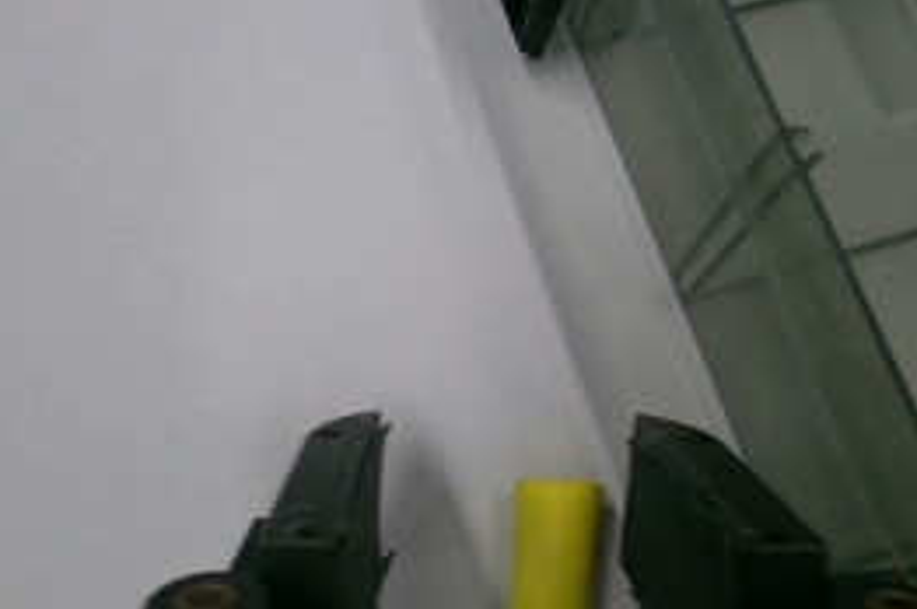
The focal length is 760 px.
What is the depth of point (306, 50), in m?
0.132
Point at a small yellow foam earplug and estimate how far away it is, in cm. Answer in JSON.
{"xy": [554, 568], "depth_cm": 10.2}
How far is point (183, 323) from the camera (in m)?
0.120
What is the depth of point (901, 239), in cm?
12.3
